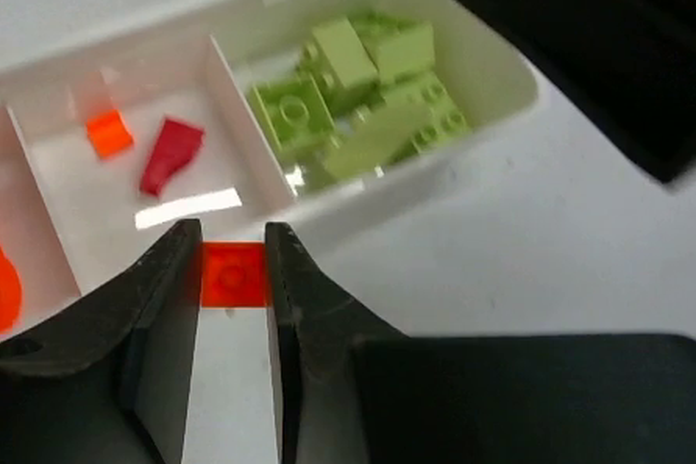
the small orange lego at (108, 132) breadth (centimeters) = 1.6
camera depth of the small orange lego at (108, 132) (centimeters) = 26.9
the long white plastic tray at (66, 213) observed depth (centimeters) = 25.9
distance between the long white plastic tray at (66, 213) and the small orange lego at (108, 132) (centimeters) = 4.0
